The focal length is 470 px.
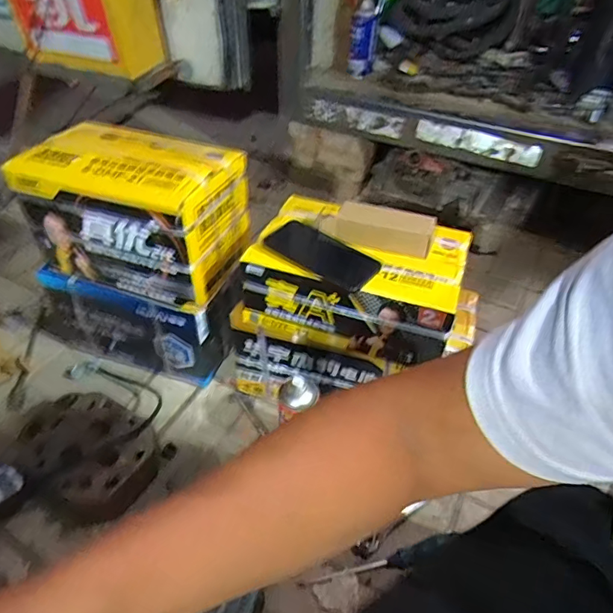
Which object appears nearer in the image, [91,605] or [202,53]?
[91,605]

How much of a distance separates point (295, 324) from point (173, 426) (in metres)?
0.308

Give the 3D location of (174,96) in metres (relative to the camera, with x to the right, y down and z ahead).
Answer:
(-0.435, -0.694, 1.568)

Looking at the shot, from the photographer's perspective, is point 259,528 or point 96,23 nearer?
point 259,528

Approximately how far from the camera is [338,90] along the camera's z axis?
1247 mm

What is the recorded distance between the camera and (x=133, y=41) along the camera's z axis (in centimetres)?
109.7

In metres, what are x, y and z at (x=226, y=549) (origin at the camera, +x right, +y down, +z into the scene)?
(-0.040, 0.123, 0.239)

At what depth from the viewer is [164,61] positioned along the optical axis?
1.160 m

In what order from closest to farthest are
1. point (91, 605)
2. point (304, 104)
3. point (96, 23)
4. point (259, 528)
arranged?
1. point (91, 605)
2. point (259, 528)
3. point (96, 23)
4. point (304, 104)

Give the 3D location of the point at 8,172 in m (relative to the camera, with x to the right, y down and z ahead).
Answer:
(-0.445, -0.200, 0.709)

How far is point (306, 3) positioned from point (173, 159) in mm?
746

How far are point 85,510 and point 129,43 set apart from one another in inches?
39.10

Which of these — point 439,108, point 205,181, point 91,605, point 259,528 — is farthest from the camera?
point 439,108

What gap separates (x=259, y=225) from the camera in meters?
1.414

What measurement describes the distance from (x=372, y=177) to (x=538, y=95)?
0.450m

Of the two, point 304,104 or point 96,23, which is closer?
point 96,23

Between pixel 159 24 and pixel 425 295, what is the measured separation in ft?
3.228

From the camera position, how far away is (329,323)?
698 mm

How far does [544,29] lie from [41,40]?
1.301m

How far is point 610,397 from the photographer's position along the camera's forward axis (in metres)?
0.201

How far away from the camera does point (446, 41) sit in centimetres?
122.0

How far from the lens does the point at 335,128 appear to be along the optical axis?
4.221 feet

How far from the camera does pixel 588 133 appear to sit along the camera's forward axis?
1068mm
